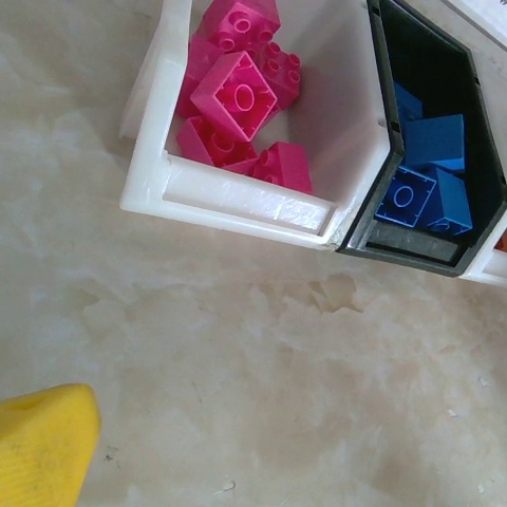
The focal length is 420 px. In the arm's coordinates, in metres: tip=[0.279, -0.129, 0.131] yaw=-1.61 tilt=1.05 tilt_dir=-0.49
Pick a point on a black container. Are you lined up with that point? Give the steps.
Black container: at (414, 246)
Where the gripper would land, going straight down: (140, 428)
Error right in the image ≈ 0.148 m
Error up in the image ≈ 0.117 m
Image right, in the arm's axes = (cos(yaw), sin(yaw)) = (cos(-1.61), sin(-1.61)) = (-0.039, -0.999)
Image up, in the arm's axes = (-sin(yaw), cos(yaw)) = (0.999, -0.039)
Move = error right * image right + error up * image up = 0.148 * (-0.039, -0.999) + 0.117 * (0.999, -0.039) = (0.111, -0.152) m
New position = tip + move = (0.279, -0.129) + (0.111, -0.152) = (0.390, -0.281) m
Distance to move = sqrt(0.111^2 + (-0.152)^2) = 0.188 m
Lined up (within 0.02 m)? 0.188 >= 0.02, so no
